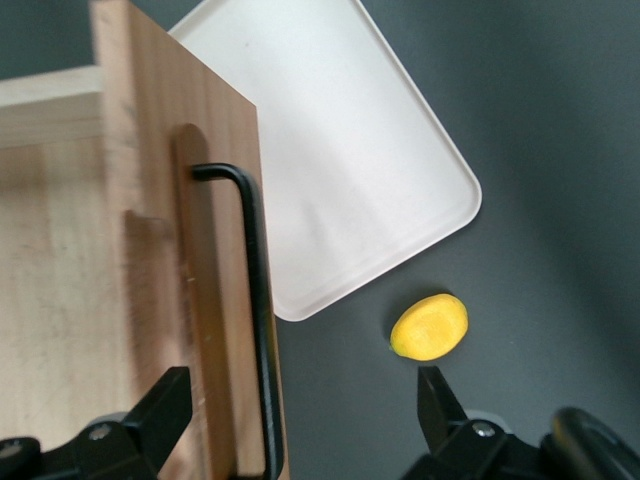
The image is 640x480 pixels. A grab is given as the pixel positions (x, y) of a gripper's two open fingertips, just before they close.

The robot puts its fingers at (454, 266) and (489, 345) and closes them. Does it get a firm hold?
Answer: No

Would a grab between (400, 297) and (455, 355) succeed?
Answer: Yes

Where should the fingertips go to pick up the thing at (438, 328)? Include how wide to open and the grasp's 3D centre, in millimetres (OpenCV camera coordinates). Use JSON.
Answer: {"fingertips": [[404, 294], [450, 356]], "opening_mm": 81, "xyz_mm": [110, 92, 413]}

